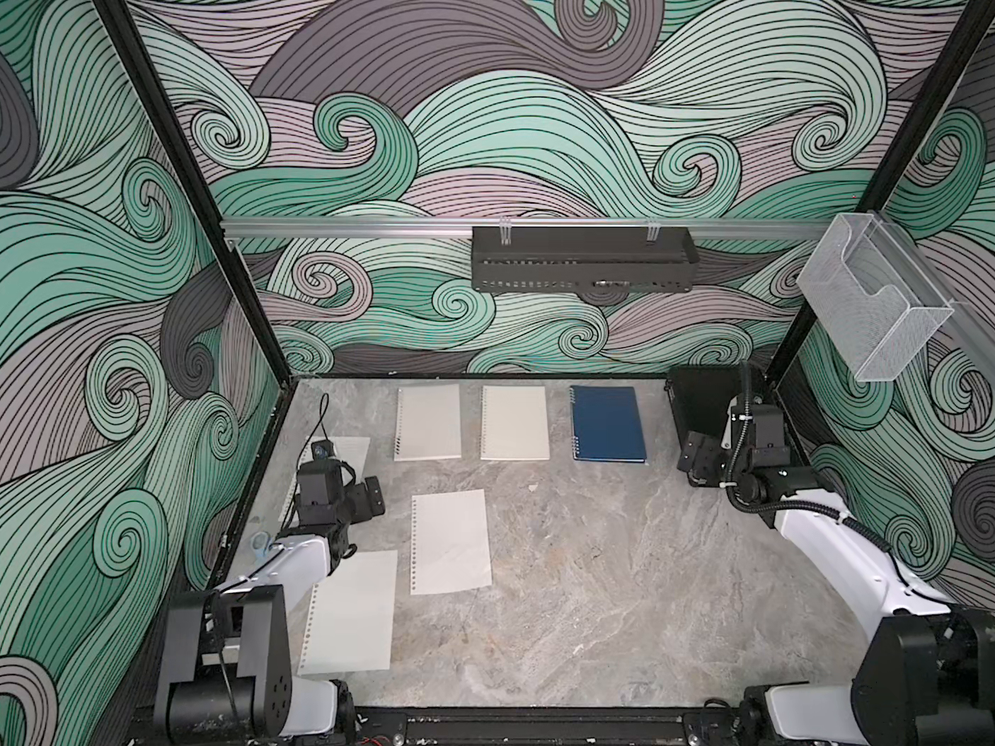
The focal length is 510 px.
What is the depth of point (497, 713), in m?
0.78
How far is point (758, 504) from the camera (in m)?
0.62
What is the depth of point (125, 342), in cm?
76.3
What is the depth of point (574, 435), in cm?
112.0
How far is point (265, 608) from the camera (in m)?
0.45
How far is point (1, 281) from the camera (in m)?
0.57
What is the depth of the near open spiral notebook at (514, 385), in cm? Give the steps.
Edge pixels: (482, 385), (545, 385)
Real span ≈ 14.6 cm
Apparent span = 545 - 482 = 63 px
Depth = focal length * real span / apparent span = 510 * 14.6 / 63 = 118.2 cm
